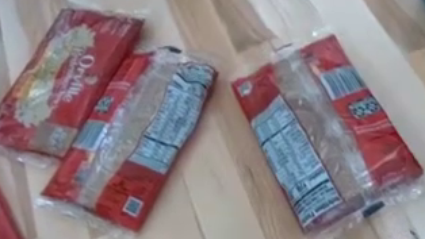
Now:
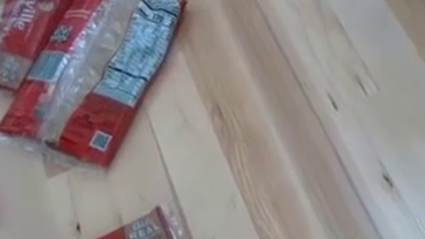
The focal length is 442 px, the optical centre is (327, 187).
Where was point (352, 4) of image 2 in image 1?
[373, 63]
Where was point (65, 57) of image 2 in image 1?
[106, 127]
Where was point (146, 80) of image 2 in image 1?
[177, 148]
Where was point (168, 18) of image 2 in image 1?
[200, 89]
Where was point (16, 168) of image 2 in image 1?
[62, 231]
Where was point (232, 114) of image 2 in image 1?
[261, 173]
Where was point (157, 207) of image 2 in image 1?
out of view
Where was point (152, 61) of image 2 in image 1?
[184, 130]
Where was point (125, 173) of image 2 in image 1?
[161, 233]
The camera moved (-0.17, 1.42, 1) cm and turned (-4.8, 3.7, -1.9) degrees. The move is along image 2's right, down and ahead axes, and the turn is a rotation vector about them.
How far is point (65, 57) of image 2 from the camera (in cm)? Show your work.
Match in image 1: (106, 127)
Lens distortion: small
With the camera's turn undone = (106, 127) rotated by (4.8, -3.7, 1.9) degrees = (68, 78)
Disparity in y = 78 − 57 = 21 px
Pixels from centre = 78 − 187 = -109 px
Depth = (focal length × move down − pixels from centre × move ahead) / disparity = (442 × 1.42 − (-109) × 1) / 21 = (627.64 − (-109)) / 21 = 736.64 / 21 = 35.1 cm
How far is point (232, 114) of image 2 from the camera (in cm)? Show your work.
Match in image 1: (261, 173)
Lens distortion: small
With the camera's turn undone = (261, 173) rotated by (4.8, -3.7, 1.9) degrees = (232, 133)
Disparity in y = 133 − 114 = 19 px
Pixels from centre = 133 − 187 = -54 px
Depth = (focal length × move down − pixels from centre × move ahead) / disparity = (442 × 1.42 − (-54) × 1) / 19 = (627.64 − (-54)) / 19 = 681.64 / 19 = 35.9 cm
